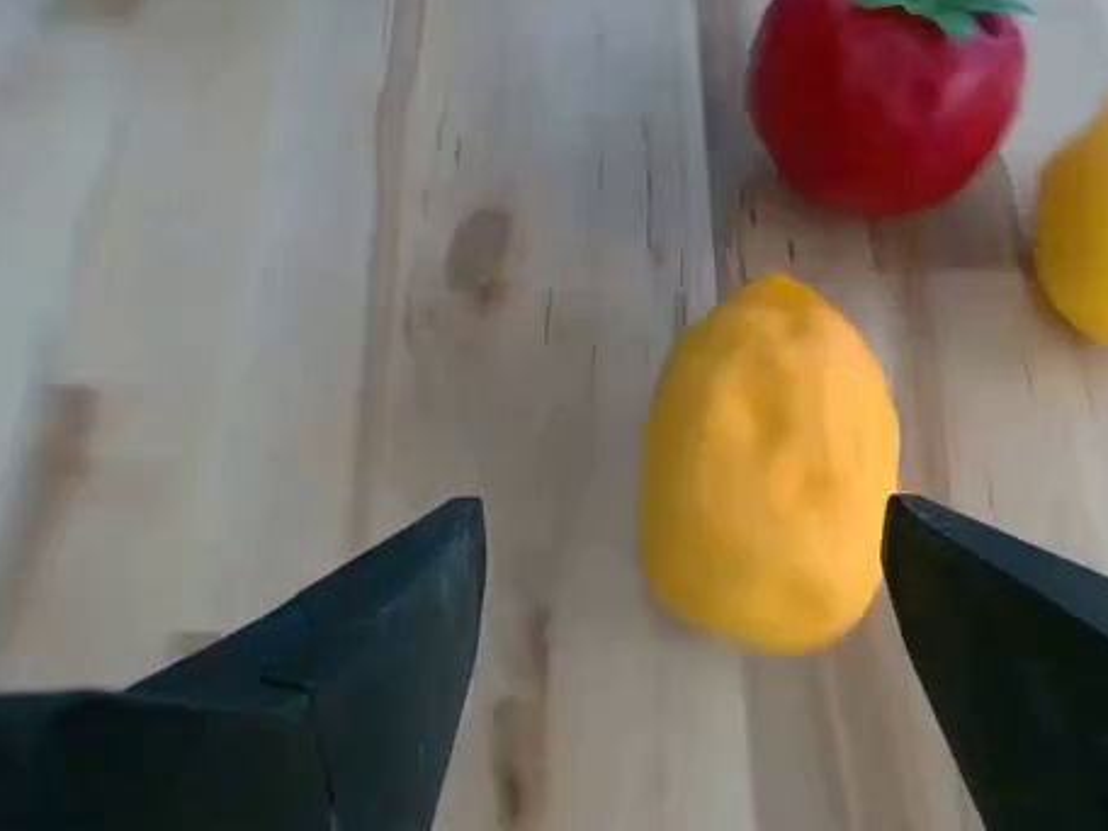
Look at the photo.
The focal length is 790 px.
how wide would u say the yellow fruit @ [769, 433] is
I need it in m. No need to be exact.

0.05

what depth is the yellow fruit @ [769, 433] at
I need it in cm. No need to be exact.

15

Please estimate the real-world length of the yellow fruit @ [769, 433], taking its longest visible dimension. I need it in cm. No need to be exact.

7

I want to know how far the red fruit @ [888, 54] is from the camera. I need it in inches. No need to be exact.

7

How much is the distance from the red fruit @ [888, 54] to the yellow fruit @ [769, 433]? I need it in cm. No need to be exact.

9

